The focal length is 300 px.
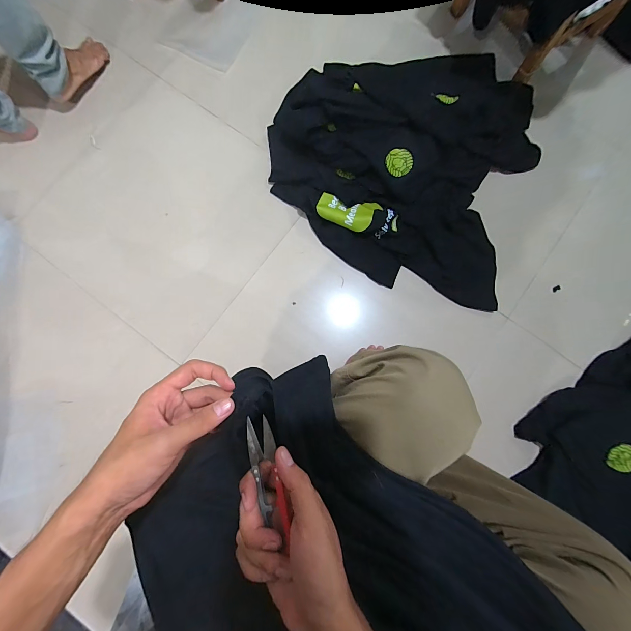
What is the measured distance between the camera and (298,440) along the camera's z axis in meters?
0.29

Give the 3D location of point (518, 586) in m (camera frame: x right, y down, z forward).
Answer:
(0.173, 0.231, 0.253)

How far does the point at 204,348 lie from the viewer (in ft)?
2.49

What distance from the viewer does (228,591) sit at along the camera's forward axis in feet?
0.97

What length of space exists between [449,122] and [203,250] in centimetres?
71.3

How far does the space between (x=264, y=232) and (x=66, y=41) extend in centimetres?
83.6

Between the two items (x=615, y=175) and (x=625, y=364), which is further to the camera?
(x=615, y=175)

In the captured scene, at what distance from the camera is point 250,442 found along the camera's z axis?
0.27 metres

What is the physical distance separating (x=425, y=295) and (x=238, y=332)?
0.49m

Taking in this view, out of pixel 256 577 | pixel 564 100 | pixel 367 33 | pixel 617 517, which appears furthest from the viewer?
pixel 367 33

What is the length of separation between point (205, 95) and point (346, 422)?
1.02m

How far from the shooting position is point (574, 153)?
780 millimetres

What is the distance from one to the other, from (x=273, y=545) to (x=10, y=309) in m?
0.95

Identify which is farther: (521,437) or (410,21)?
(410,21)

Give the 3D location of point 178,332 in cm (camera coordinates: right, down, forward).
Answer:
(-35.4, 4.4, 76.9)

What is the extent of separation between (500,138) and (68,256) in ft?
3.92

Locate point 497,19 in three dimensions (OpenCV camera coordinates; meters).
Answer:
(0.524, -0.850, 0.854)

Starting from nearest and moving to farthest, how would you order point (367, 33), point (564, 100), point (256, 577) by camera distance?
point (256, 577)
point (564, 100)
point (367, 33)

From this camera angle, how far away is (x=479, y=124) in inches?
29.36

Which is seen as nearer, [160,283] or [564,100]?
[160,283]

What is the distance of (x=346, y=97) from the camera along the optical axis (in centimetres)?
74.6

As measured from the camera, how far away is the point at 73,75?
0.81 m

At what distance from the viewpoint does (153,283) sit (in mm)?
802
